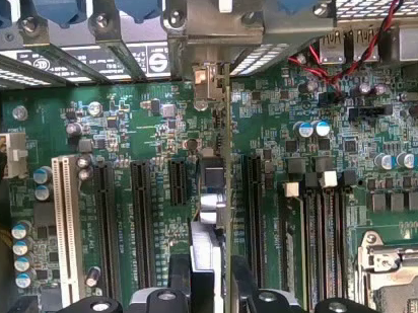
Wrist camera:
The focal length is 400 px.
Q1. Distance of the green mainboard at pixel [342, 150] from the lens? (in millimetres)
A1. I'd estimate 229mm.

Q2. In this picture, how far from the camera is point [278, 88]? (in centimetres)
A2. It's 22.2cm away.

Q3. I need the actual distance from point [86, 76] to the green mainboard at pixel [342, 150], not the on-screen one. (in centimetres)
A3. About 14.3cm.

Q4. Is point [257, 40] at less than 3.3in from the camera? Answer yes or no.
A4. no

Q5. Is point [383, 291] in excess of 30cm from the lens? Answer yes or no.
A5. no

